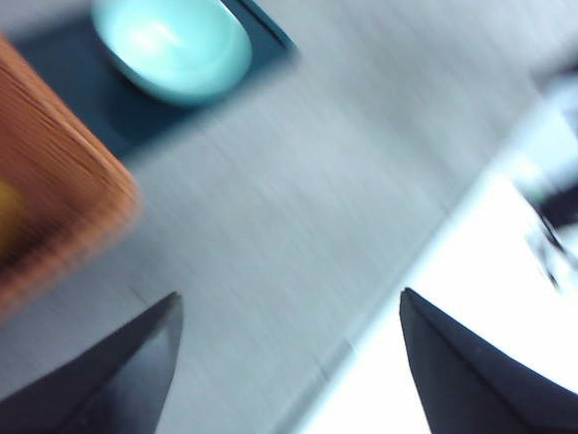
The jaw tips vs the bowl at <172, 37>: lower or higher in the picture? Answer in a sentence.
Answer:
In the picture, the jaw tips appear lower than the bowl at <172, 37>.
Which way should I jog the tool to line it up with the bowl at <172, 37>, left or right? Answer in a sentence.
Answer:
To bring the tool in line with the bowl at <172, 37>, nudge it left.
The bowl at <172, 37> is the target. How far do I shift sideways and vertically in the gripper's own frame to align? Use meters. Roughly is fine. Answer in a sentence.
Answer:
The alignment correction needed for the bowl at <172, 37> in the gripper's frame is 0.12 m left and 0.06 m up.
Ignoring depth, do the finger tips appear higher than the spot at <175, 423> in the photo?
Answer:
Yes.
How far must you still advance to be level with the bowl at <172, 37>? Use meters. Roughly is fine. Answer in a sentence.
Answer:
The approach depth from the fingertips to the bowl at <172, 37> is about 0.38 m.
